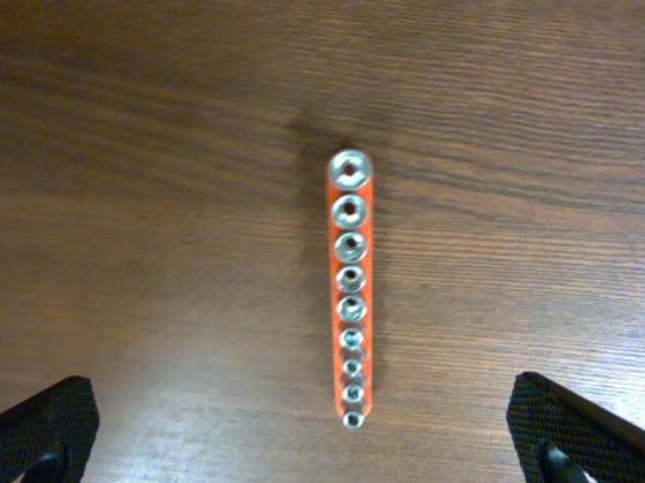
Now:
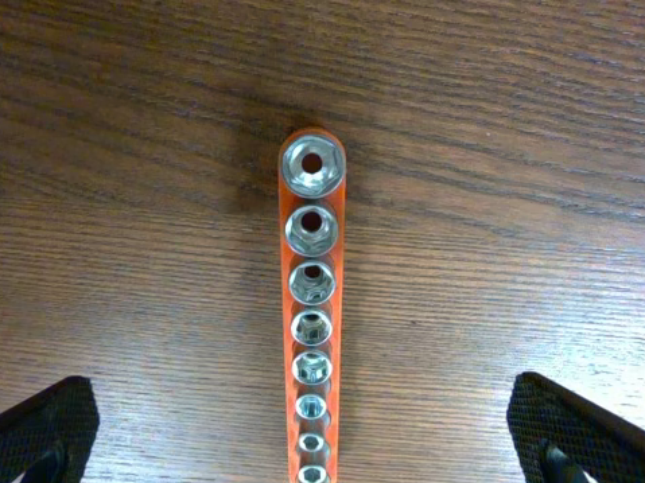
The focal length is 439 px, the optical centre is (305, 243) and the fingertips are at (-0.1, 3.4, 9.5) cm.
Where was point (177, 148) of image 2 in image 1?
[258, 165]
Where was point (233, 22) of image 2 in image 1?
[296, 83]
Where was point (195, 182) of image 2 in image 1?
[270, 187]
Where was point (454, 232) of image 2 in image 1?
[449, 217]
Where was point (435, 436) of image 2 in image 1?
[446, 377]
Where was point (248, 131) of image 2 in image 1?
[307, 152]
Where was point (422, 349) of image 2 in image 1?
[431, 306]
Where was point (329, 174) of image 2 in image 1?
[360, 179]
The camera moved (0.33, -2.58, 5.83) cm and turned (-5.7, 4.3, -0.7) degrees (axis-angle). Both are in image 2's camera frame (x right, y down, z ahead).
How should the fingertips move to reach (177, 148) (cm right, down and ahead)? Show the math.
Match in image 1: (258, 165)
Lens distortion: small
Without the rotation = (258, 165) rotated by (5.7, -4.3, 0.7) degrees = (224, 117)
Shift in x = 224 - 177 = 47 px
Pixels from centre = 224 - 305 = -81 px
Depth = (focal length * move right - pixels from centre * move ahead) / shift = (439 * 0.33 - (-81) * 5.83) / 47 = (144.87 - (-472.23)) / 47 = 617.1 / 47 = 13.1 cm
Right of the camera = (x - centre x) * depth / focal length = (177 - 305) * 13.1 / 439 = -3.8 cm
Down from the camera = (y - centre y) * depth / focal length = (148 - 243) * 13.1 / 439 = -2.8 cm
From the fingertips = (right, down, depth) - fingertips = (-3.8, -2.8, 13.1) - (-0.1, 3.4, 9.5) = (-3.7, -6.2, 3.6) cm
Between the fingers? no
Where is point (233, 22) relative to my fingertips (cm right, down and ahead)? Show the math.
Match in image 1: (296, 83)
Lens distortion: small
Without the rotation = (296, 83) rotated by (5.7, -4.3, 0.7) degrees = (264, 30)
Shift in x = 264 - 233 = 31 px
Pixels from centre = 264 - 305 = -41 px
Depth = (focal length * move right - pixels from centre * move ahead) / shift = (439 * 0.33 - (-41) * 5.83) / 31 = (144.87 - (-239.03)) / 31 = 383.9 / 31 = 12.4 cm
Right of the camera = (x - centre x) * depth / focal length = (233 - 305) * 12.4 / 439 = -2.0 cm
Down from the camera = (y - centre y) * depth / focal length = (22 - 243) * 12.4 / 439 = -6.2 cm
From the fingertips = (right, down, depth) - fingertips = (-2.0, -6.2, 12.4) - (-0.1, 3.4, 9.5) = (-1.9, -9.6, 2.9) cm
Between the fingers? no
